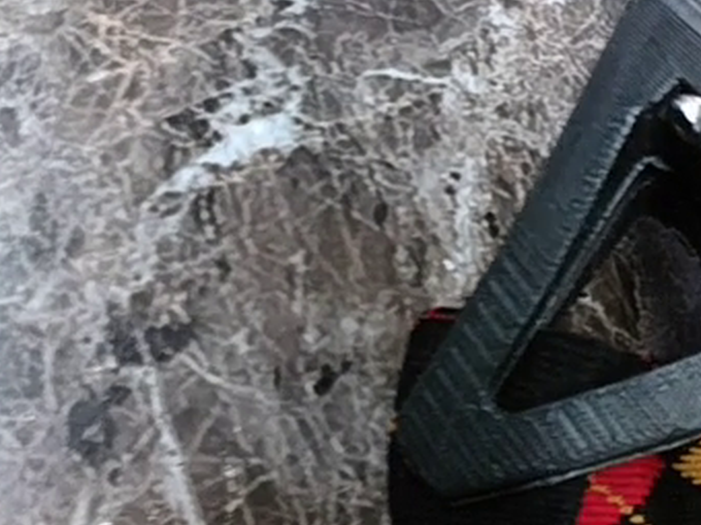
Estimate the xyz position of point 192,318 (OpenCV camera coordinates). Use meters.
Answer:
(-0.025, 0.009, 0.111)

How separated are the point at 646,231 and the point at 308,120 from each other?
8.0 centimetres

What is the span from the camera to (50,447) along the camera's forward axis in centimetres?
9.6

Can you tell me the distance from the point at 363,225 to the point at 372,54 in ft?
0.131

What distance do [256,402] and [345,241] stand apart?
33 mm

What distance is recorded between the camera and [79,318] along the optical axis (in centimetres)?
10.4

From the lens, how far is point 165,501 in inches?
3.88

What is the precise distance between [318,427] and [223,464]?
16 millimetres

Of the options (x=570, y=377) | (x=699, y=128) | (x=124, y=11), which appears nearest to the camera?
(x=699, y=128)

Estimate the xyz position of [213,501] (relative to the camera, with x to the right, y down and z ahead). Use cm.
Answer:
(-2.1, 3.5, 10.1)

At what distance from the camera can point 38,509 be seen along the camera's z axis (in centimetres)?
9.2

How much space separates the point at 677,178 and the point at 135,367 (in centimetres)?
8.9

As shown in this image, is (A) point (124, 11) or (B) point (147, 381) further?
(A) point (124, 11)

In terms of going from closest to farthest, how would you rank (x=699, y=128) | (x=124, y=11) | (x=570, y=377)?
(x=699, y=128), (x=570, y=377), (x=124, y=11)

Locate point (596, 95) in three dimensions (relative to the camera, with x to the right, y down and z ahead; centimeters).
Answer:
(3.4, -2.4, 9.3)

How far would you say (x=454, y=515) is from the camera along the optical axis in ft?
0.340

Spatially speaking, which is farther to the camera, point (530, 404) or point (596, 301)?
point (596, 301)

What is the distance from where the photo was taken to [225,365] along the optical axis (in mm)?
109

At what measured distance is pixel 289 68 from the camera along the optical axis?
0.135 meters

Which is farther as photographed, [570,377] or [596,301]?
[596,301]

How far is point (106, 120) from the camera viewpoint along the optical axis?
118 mm

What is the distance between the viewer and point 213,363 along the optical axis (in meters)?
0.109
